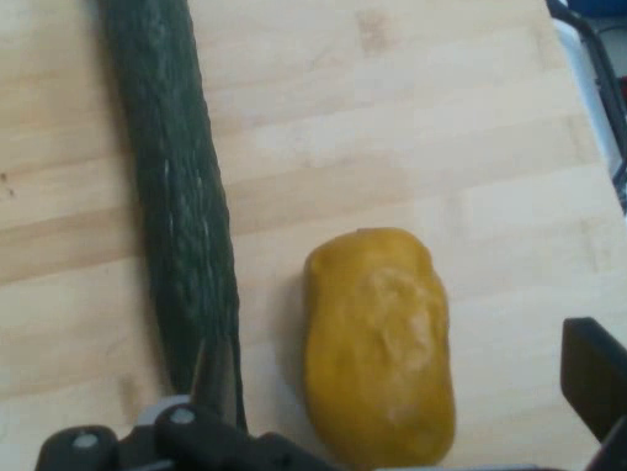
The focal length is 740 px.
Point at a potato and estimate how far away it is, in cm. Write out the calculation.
Pixel: (380, 345)
Edge pixels: (303, 356), (448, 346)
Size in pixels = sqrt((448 - 303)^2 + (356 - 346)^2) = 145 px
Actual size: about 5.2 cm
Depth = focal length * actual size / size in pixels = 740 * 5.2 / 145 = 26.5 cm
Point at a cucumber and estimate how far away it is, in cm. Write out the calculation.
Pixel: (164, 141)
Edge pixels: (136, 184), (218, 169)
Size in pixels = sqrt((218 - 136)^2 + (184 - 169)^2) = 83 px
Actual size: about 3.4 cm
Depth = focal length * actual size / size in pixels = 740 * 3.4 / 83 = 30.3 cm
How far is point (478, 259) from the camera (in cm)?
32.1
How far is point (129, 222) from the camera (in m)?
0.324
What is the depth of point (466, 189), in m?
0.330
